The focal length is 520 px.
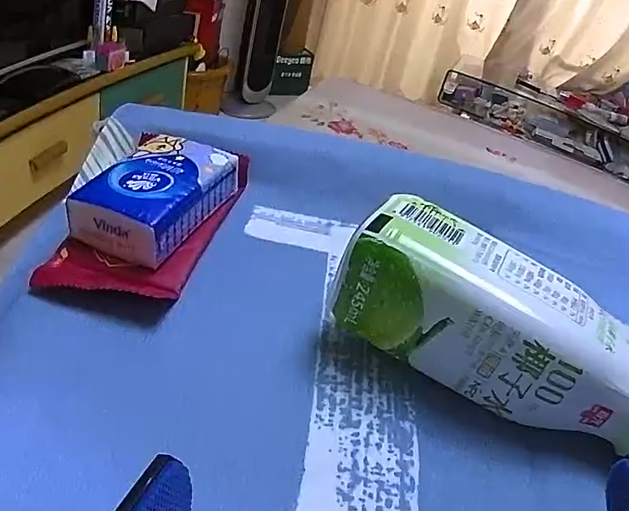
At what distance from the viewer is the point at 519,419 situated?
0.169m

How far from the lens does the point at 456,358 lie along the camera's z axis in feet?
0.554

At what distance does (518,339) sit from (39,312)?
0.185m

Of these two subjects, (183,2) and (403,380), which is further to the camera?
(183,2)

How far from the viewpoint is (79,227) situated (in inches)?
8.46

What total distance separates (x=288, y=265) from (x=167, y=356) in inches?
3.02

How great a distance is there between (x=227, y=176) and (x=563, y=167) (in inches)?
81.53

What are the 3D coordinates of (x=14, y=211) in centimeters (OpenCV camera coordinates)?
(-86.0, -15.0, 129.0)

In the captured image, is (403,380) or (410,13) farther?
(410,13)

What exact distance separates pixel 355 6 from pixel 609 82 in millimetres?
1378

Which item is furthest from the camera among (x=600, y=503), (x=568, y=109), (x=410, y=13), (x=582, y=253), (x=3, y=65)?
(x=410, y=13)

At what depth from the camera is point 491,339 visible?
15.9cm

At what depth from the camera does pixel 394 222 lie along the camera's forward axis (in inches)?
7.01

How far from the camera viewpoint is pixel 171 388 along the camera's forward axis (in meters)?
0.174

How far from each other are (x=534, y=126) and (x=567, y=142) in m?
0.172

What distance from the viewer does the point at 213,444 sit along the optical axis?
15.8 cm

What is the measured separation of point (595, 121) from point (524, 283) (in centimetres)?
238.1

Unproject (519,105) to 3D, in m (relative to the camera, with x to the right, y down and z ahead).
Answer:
(0.949, -0.744, 2.262)

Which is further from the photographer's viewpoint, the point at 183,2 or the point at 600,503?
the point at 183,2

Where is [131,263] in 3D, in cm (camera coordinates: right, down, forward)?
(-7.9, 0.2, 21.4)

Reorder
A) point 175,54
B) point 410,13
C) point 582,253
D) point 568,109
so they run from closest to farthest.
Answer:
point 582,253 → point 175,54 → point 568,109 → point 410,13

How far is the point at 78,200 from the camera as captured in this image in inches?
8.23

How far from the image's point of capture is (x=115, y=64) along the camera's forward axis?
152.9 cm
